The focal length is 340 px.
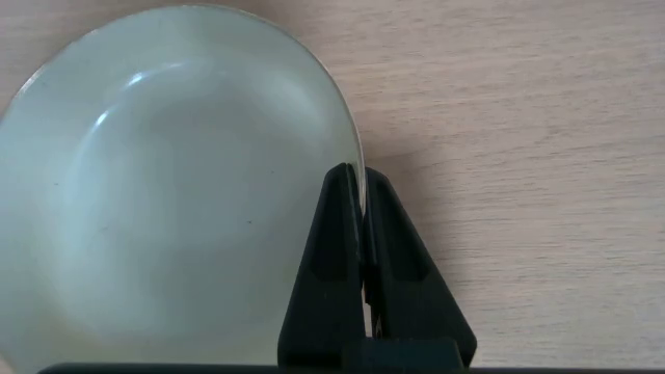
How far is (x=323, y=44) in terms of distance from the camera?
0.151 metres

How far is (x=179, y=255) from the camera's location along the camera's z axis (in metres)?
0.146

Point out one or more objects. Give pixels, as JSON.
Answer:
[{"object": "pale shallow dish", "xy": [178, 197]}]
